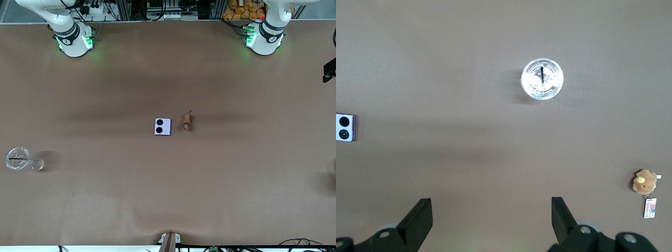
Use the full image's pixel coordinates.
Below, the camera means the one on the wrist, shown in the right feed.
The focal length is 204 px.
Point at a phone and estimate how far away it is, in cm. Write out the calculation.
Pixel: (346, 127)
Opposite edges: (346, 113), (346, 141)
Apparent span = 141 − 113 = 28 px
Physical span ≈ 8.7 cm
Depth = focal length × physical span ÷ apparent span = 204 × 8.7 ÷ 28 = 63.4 cm
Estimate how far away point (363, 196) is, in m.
0.681
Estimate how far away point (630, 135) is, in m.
0.634
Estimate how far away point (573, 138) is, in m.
0.639
